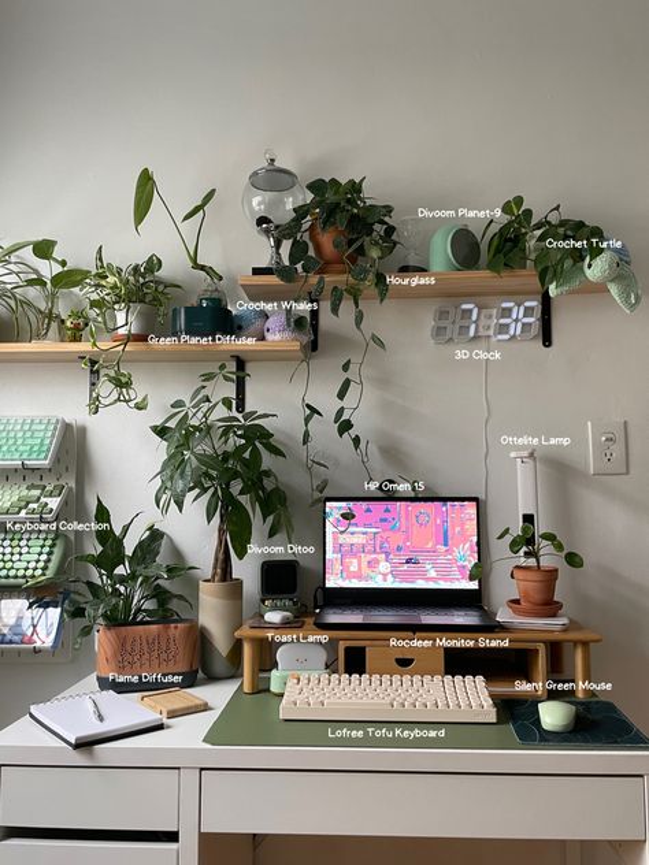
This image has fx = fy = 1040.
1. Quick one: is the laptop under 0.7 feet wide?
no
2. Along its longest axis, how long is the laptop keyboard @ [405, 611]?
1.1 feet
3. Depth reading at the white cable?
7.8 feet
